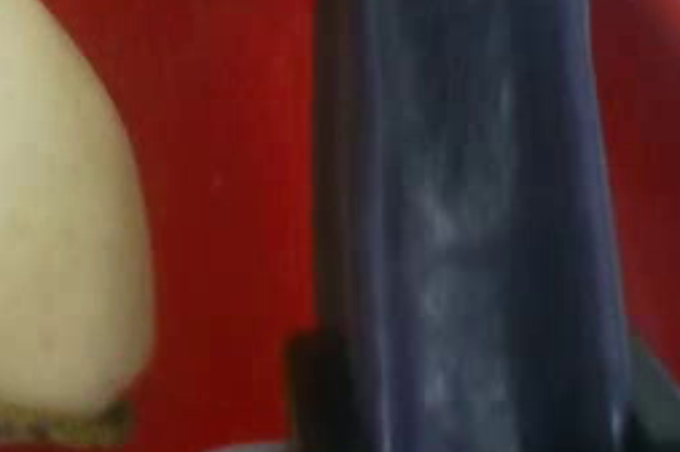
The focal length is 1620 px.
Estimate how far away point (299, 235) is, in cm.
28.1
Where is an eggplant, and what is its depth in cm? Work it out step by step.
Location: (469, 275)
Opposite edges: (317, 91), (593, 76)
Apparent span = √((593 - 317)² + (91 - 76)²) = 276 px
Physical span ≈ 2.9 cm
Depth = focal length · physical span / apparent span = 1620 · 2.9 / 276 = 17.0 cm
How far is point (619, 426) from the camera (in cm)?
15.7
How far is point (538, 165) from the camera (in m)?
0.164
